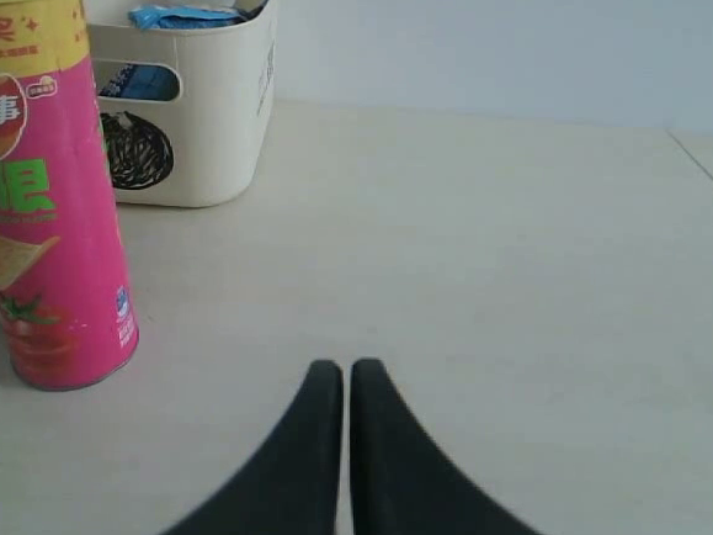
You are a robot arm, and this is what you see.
Q1. closer one? pixel (591,157) / pixel (223,110)
(1) pixel (591,157)
(2) pixel (223,110)
A1. 2

Q2. What's the additional depth of pixel (469,382) compared with pixel (57,514)?
(1) 78 millimetres
(2) 54 millimetres
A2. 1

Q3. Compute the norm of the vector from pixel (223,110) to pixel (228,349).
(1) 17 millimetres
(2) 166 millimetres
(3) 77 millimetres
(4) 36 millimetres
A3. 2

Q4. Which sits in front relative to the camera, pixel (459,141) or pixel (381,446)?
(1) pixel (381,446)
(2) pixel (459,141)
A4. 1

Q5. how far away is pixel (228,349) from the camera in this shot
(1) 630 millimetres
(2) 364 millimetres
(3) 1091 millimetres
(4) 210 millimetres
A5. 2

Q6. Estimate how far pixel (591,157) lies from pixel (381,446) in the physical scene.
(1) 157 millimetres
(2) 578 millimetres
(3) 302 millimetres
A6. 2

